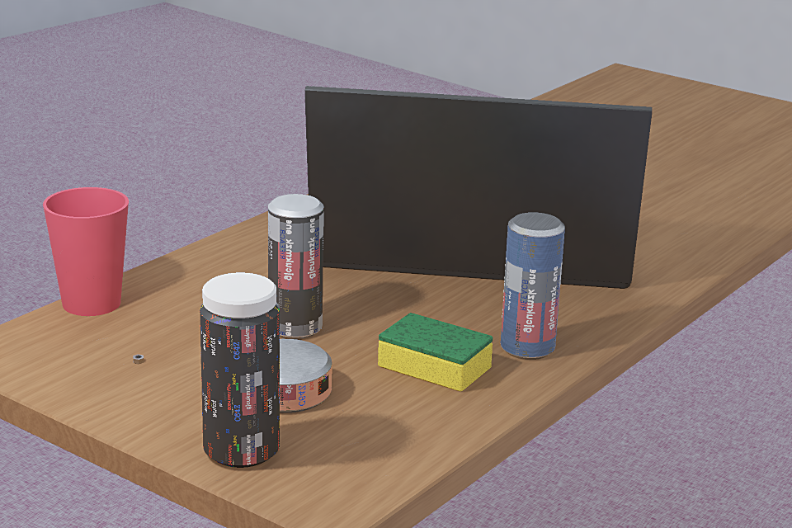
the depth at the cup at (88, 247), in m?
1.49 m.
Depth of the jar at (240, 370) from the viewer, in m?
1.23 m.
the depth at the can at (532, 285), in m?
1.44 m.
What distance is the laptop at (473, 179) from the camera at, in m?
1.57 m.
